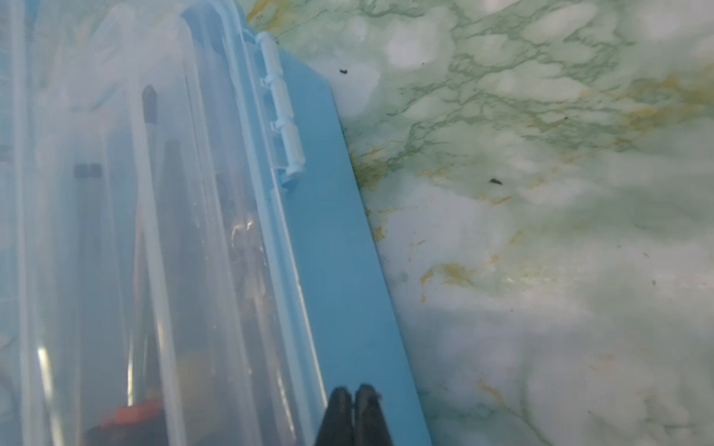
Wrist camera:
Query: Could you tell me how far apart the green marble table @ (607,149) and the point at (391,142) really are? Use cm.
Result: 8.7
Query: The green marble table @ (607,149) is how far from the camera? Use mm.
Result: 143
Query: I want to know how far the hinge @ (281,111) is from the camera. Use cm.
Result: 12.0
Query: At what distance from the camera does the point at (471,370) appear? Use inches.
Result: 6.4
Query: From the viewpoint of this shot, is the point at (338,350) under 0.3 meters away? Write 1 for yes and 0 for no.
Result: 1
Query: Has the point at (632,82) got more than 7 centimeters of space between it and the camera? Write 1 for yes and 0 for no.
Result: 1
